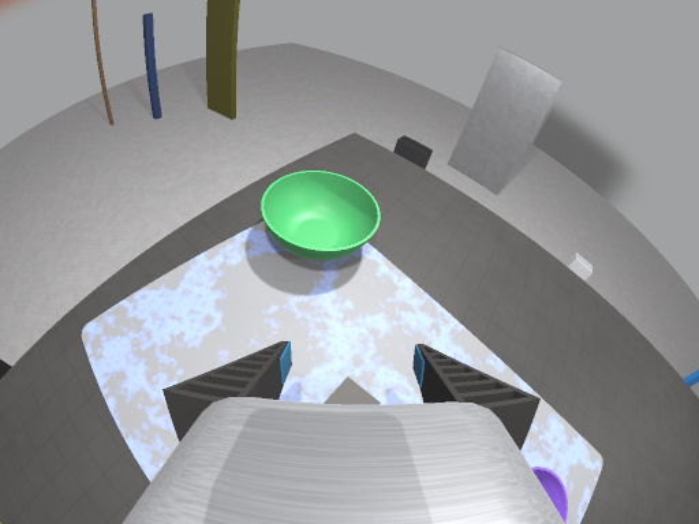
[INFO] the bowl located at <320, 214> to the spot at <597, 483> straight line: 0.5 m
[INFO] closer to viewer the spot at <441, 169> vs the spot at <392, 307>: the spot at <392, 307>
[INFO] true distance the spot at <441, 169> to the spot at <497, 206>: 0.5 m
[INFO] estimated depth of the spot at <542, 97>: 1.5 m
[INFO] distance the spot at <387, 123> to the spot at <83, 229>: 2.6 m
[INFO] camera-nearest of the bowl located at <320, 214> and the spot at <83, 229>: the bowl located at <320, 214>
[INFO] deeper object, the spot at <597, 483> vs the spot at <387, 123>: the spot at <387, 123>
